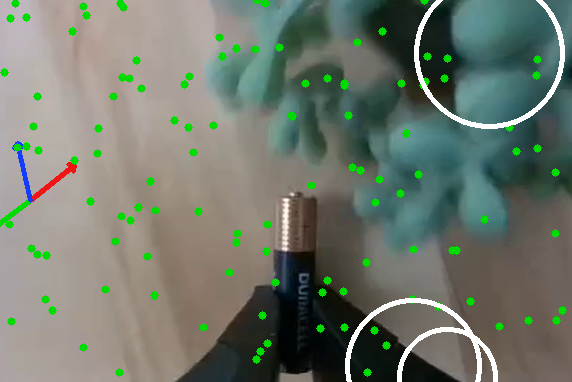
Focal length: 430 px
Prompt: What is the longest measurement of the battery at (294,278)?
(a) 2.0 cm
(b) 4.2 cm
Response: b

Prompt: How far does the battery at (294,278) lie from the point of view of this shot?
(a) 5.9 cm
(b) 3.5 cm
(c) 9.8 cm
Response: c

